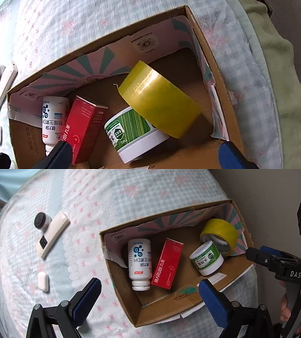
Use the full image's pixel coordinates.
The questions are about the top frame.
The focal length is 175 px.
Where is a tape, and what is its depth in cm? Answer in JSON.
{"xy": [161, 107], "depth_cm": 15.9}
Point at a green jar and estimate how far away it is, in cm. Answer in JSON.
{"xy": [135, 133], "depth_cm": 19.2}
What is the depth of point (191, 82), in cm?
23.8
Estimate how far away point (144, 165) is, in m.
0.208
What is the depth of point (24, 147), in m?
0.238
